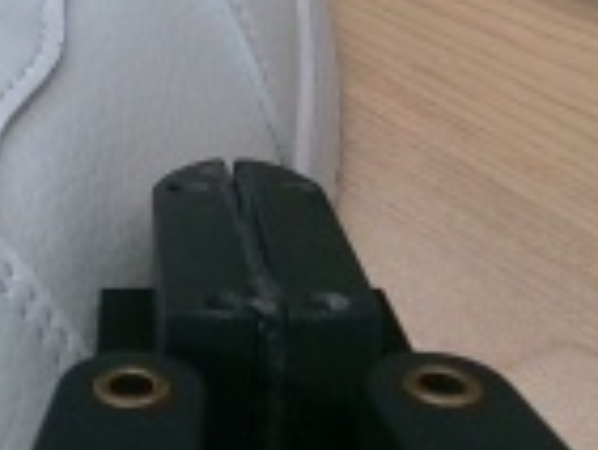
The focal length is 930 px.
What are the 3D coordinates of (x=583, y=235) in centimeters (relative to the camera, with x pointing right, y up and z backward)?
(5.0, -0.2, -17.6)

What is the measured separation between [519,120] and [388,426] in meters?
0.13

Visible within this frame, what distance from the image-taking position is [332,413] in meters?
0.08

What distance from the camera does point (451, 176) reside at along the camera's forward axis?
0.602ft

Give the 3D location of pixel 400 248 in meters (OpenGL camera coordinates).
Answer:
(0.018, -0.004, -0.178)

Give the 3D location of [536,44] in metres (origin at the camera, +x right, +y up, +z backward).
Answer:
(0.047, 0.037, -0.195)

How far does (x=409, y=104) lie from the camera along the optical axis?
0.628ft

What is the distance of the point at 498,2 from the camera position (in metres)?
0.20

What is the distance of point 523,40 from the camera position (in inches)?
7.69

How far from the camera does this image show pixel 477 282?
0.17 m

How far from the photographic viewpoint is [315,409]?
8.0 cm

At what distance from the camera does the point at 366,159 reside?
0.613ft

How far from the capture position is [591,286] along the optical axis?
0.562ft
